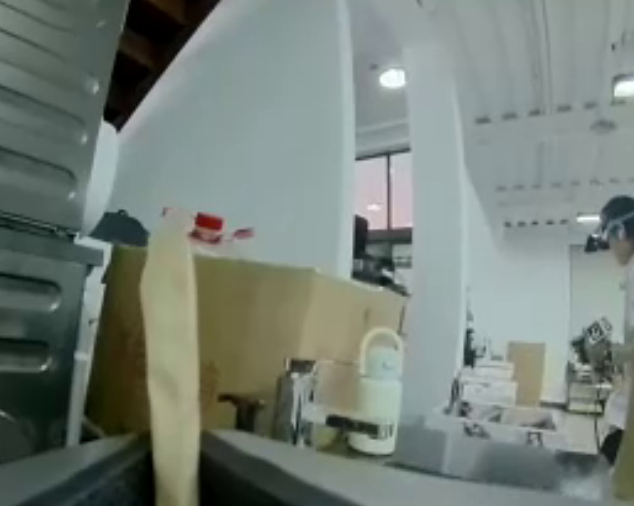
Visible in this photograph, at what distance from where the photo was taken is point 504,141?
3.549 m

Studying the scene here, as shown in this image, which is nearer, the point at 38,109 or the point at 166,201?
the point at 38,109

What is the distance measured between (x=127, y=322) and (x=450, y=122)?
1.854m

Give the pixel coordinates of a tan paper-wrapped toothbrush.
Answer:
(171, 445)

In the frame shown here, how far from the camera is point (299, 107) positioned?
1361 mm

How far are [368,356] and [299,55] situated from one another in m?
1.197

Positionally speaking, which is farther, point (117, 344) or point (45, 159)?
point (117, 344)

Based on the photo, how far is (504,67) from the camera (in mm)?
2673

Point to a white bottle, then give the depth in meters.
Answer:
[378,393], 0.678 meters

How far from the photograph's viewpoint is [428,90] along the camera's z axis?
2.059 metres

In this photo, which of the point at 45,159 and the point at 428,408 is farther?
the point at 428,408

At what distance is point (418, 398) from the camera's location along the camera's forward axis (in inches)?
70.83

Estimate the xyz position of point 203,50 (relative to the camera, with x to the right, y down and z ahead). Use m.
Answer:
(-0.524, -1.061, 1.736)

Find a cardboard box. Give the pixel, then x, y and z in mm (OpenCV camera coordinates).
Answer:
[277, 346], at (-56, 146, 575)

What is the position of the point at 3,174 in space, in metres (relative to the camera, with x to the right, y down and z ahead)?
(-0.416, -0.116, 0.380)

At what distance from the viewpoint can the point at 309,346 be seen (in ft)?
1.922

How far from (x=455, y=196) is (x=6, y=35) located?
6.196 feet

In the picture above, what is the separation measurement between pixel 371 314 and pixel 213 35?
1660 mm

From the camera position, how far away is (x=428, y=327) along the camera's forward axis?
1.843 meters

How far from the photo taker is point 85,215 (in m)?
0.528
